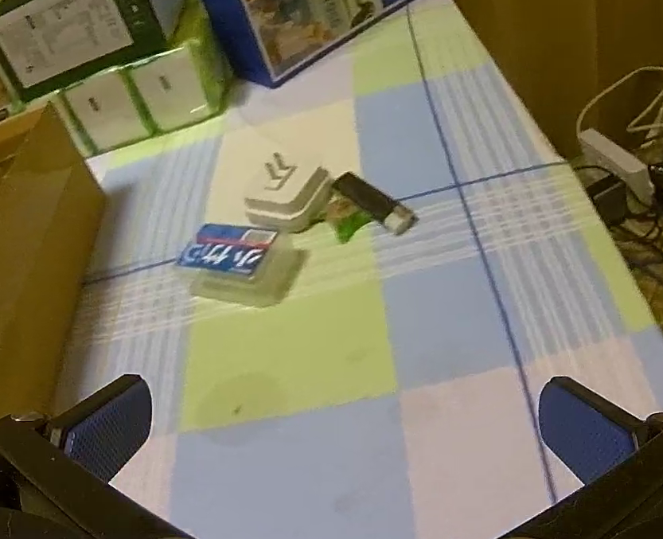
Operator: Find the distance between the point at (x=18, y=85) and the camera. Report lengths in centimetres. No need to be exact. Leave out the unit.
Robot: 61
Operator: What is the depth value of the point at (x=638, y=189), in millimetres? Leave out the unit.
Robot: 757
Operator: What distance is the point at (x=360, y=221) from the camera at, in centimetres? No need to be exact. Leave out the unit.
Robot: 47
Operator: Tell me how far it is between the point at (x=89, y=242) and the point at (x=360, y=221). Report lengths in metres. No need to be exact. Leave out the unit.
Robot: 0.27
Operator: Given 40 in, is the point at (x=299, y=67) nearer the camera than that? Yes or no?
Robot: yes
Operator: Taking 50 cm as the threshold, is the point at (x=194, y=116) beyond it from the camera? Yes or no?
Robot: yes
